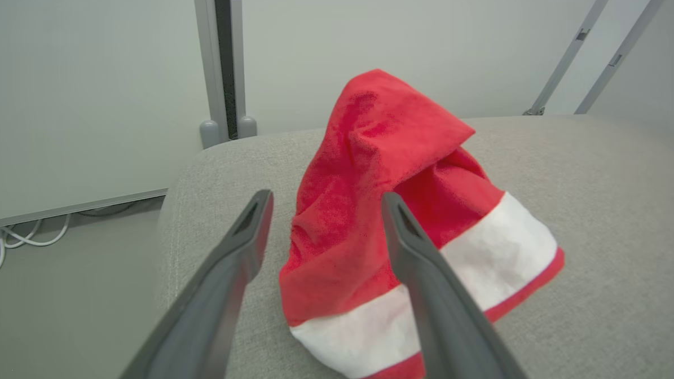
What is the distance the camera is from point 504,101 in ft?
3.10

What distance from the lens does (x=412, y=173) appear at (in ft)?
0.42

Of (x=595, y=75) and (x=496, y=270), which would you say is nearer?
(x=496, y=270)

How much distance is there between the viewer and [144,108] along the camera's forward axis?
1.630ft

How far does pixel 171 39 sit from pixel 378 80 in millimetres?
471

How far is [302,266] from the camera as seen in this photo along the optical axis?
0.15m

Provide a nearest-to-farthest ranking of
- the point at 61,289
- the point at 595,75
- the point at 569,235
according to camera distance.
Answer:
the point at 569,235, the point at 61,289, the point at 595,75

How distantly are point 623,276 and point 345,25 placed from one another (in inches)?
22.66

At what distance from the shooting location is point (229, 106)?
22.81 inches

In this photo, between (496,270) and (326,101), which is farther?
(326,101)

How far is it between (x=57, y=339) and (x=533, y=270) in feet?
2.25

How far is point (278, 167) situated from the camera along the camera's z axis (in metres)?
0.30

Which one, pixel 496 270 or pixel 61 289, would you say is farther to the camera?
pixel 61 289

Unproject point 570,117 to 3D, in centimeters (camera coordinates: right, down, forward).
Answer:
(48.1, -14.8, 56.0)

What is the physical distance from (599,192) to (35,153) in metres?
0.88

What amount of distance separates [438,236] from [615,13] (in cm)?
115.6

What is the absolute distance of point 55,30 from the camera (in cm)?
36.9

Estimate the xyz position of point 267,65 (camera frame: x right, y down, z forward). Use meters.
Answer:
(-0.143, -0.252, 0.551)

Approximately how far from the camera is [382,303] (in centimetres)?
14.8

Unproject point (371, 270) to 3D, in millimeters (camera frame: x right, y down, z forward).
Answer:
(16, 39, 131)

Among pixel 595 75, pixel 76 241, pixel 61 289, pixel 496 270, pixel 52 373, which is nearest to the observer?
pixel 496 270

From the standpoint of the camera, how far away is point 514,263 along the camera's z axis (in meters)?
0.13

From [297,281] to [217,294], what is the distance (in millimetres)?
91
